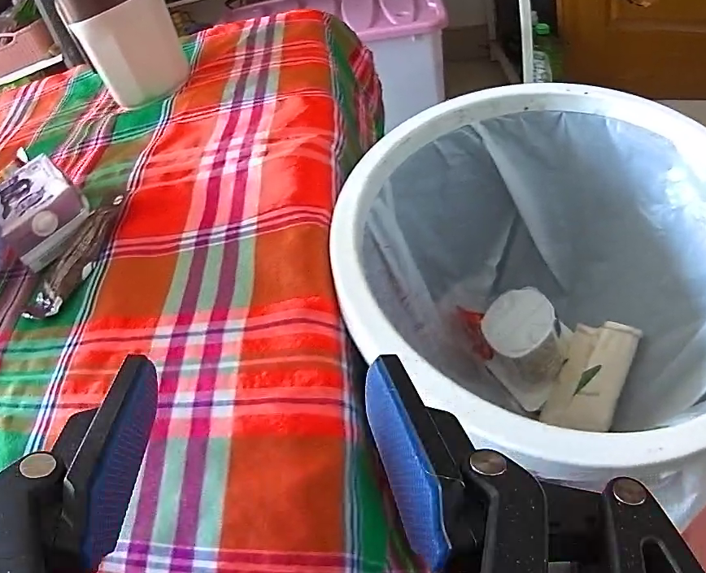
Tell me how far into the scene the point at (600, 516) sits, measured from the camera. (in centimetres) 7.2 cm
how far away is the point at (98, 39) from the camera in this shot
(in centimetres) 32.5 cm
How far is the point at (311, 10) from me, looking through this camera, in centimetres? 46.4 cm
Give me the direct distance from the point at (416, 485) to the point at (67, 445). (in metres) 0.064 m
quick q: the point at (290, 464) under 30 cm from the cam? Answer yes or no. Yes
